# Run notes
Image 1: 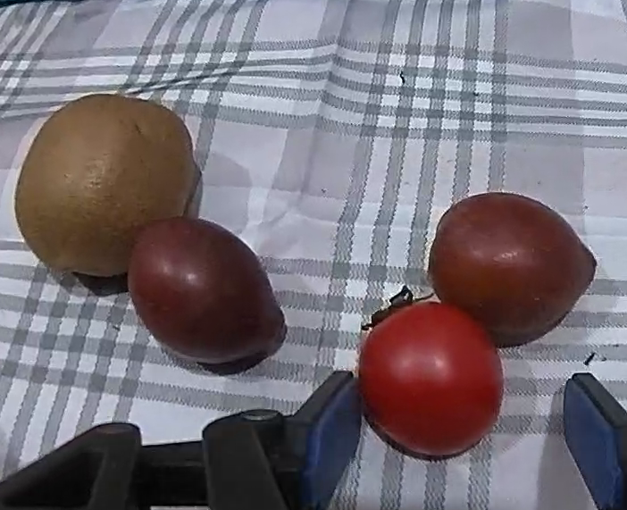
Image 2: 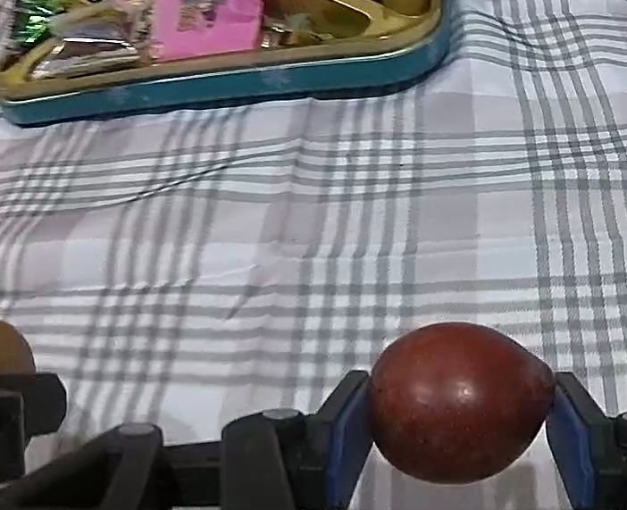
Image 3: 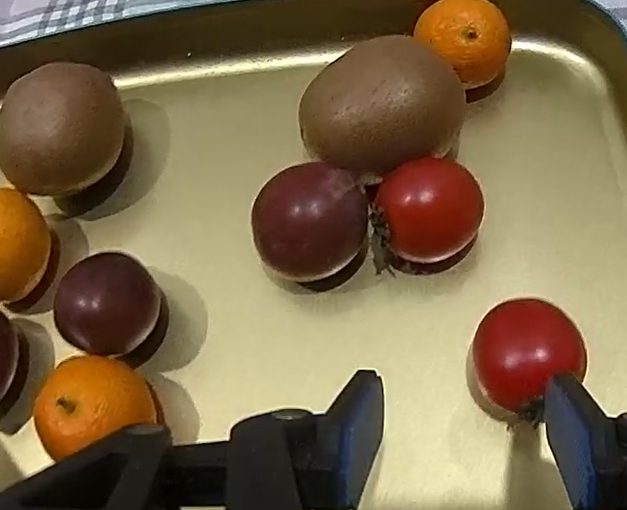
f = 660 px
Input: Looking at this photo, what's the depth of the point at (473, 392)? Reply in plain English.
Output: About 22 centimetres from the camera.
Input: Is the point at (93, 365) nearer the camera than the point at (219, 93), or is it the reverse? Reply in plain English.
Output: The point at (93, 365) is closest.
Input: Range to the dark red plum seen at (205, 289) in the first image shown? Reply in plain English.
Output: I'd say 16 centimetres.
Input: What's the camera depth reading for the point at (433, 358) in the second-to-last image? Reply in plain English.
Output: It's 13 centimetres away.
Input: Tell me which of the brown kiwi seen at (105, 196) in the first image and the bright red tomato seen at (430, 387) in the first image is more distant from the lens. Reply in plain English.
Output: The brown kiwi is the farther one.
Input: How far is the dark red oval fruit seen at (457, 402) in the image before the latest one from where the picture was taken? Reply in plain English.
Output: It's roughly 12 centimetres from the lens.
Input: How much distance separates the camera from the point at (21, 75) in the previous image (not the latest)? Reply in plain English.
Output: 40 centimetres.
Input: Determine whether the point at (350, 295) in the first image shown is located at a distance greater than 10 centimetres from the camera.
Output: Yes
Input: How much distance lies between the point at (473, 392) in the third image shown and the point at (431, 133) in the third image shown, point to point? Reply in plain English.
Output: roughly 9 centimetres
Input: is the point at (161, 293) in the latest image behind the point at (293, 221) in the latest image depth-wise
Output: Yes
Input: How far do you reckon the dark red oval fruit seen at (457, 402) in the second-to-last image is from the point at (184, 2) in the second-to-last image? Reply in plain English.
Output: About 33 centimetres, straight-line.
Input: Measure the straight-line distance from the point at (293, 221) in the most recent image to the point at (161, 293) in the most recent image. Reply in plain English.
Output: Approximately 7 centimetres.
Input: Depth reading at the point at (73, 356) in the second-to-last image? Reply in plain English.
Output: That's 28 centimetres.
